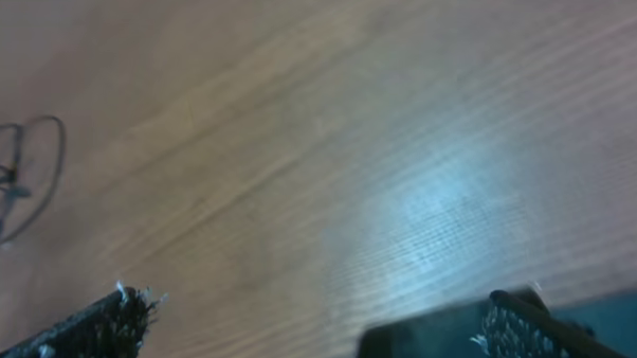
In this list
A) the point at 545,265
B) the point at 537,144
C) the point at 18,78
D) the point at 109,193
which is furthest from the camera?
the point at 18,78

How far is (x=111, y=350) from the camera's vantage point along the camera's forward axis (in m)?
0.080

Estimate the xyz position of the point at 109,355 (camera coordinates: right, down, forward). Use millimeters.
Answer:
(-49, 42, 80)

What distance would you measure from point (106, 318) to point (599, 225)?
281 mm

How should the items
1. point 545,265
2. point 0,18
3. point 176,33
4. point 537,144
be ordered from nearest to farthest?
point 545,265 < point 537,144 < point 176,33 < point 0,18

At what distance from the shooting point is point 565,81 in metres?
0.265

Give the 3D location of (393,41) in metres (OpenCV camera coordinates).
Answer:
(0.076, -0.140, 0.349)

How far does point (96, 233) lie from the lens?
18.35 inches

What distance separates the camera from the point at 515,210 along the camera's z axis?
0.830 ft

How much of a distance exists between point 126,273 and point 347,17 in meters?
0.401

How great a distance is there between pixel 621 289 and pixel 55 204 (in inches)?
27.01

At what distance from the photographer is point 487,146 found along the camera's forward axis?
27.6 centimetres

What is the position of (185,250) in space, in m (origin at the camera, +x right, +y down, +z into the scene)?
(-0.149, 0.080, 0.385)

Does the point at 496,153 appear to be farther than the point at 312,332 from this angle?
No

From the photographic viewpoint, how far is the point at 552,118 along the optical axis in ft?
0.858

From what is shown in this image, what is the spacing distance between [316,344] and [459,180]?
18.1cm

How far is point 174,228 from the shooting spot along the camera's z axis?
403 millimetres

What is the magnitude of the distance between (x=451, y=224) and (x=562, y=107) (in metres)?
0.122

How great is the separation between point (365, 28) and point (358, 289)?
0.270 m

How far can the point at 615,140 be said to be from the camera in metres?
0.239

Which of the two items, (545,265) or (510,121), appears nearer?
(545,265)

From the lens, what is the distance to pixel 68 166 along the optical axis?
1.817ft

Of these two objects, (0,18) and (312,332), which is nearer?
(312,332)
